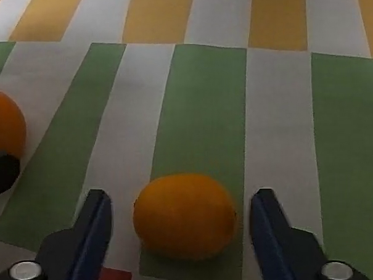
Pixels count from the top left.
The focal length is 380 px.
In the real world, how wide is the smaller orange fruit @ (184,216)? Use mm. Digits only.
35
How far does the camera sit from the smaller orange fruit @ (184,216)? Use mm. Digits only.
117
